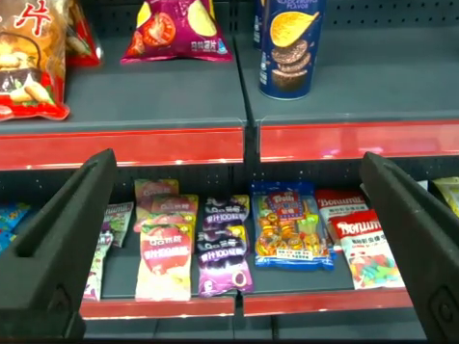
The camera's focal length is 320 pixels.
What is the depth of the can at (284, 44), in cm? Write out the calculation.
Actual span ≈ 6.2 cm
Edge pixels: (262, 41), (316, 50)
Span in the image = √((316 - 262)² + (50 - 41)²) = 55 px
Depth = focal length · actual span / span in the image = 320 · 6.2 / 55 = 36.1 cm
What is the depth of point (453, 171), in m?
0.847
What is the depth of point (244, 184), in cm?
80.4
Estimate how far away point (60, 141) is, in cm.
35.3
